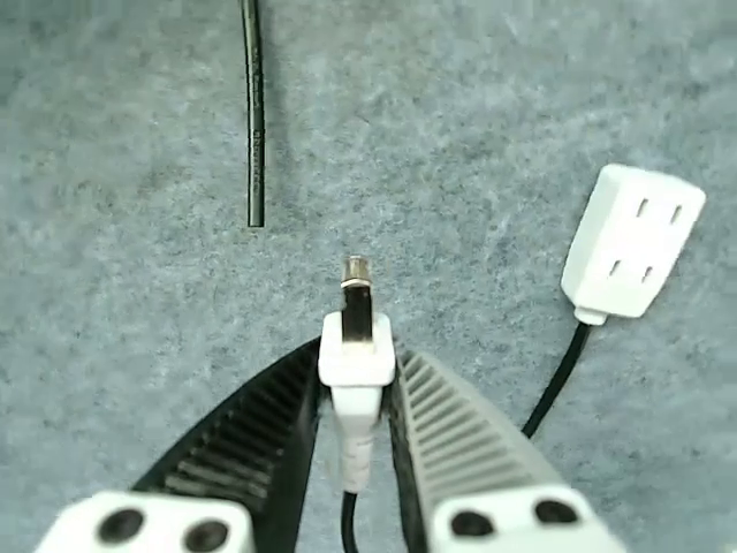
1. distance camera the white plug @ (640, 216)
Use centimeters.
17.1 cm
